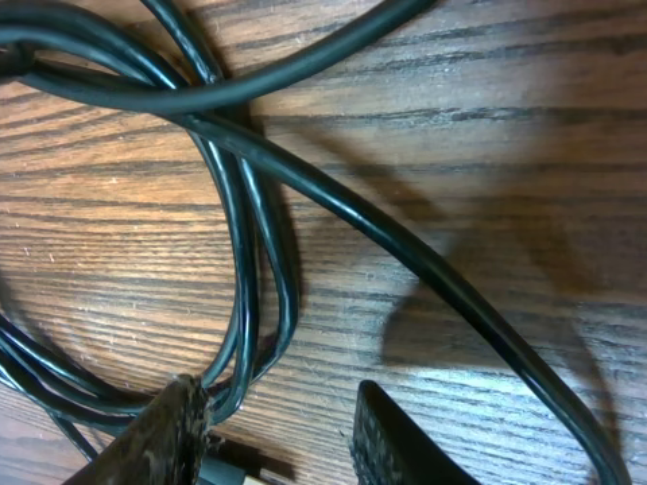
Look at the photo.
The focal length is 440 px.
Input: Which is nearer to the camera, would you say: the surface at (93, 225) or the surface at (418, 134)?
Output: surface at (418, 134)
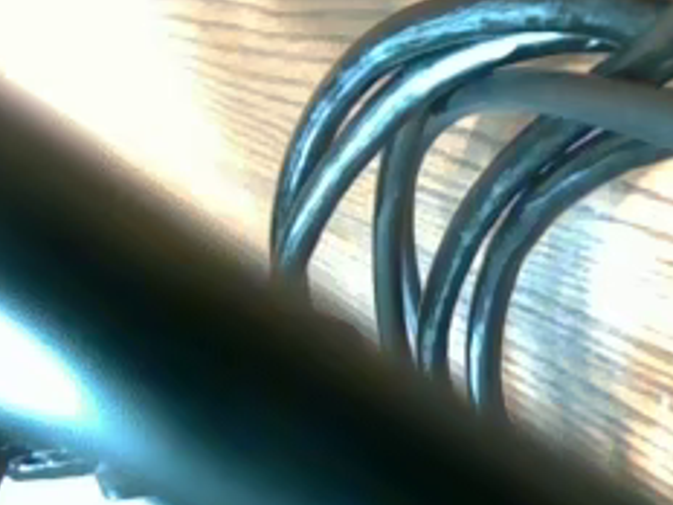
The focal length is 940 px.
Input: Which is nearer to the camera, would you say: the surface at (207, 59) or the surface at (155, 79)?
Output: surface at (207, 59)
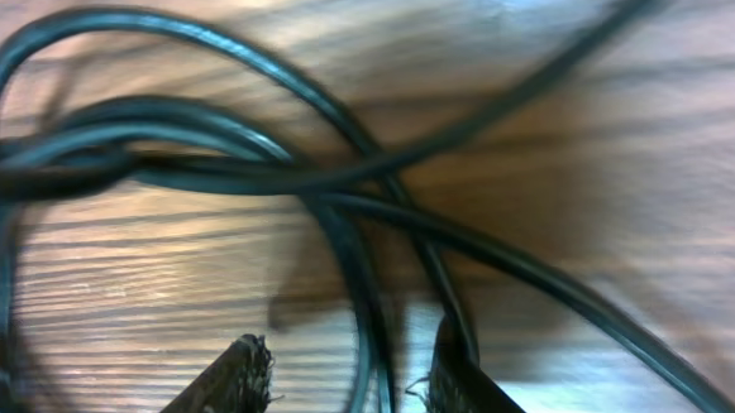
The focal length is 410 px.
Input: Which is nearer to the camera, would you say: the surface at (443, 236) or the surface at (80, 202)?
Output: surface at (443, 236)
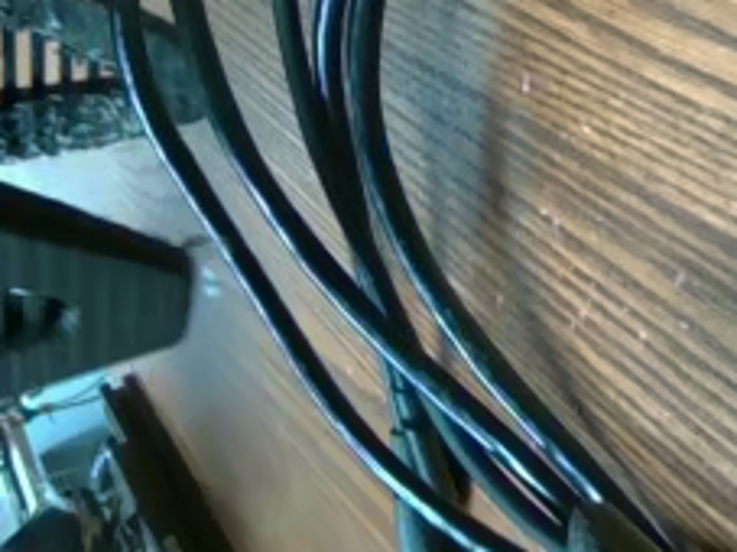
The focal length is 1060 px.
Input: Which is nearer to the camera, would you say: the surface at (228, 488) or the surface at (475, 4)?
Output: surface at (475, 4)
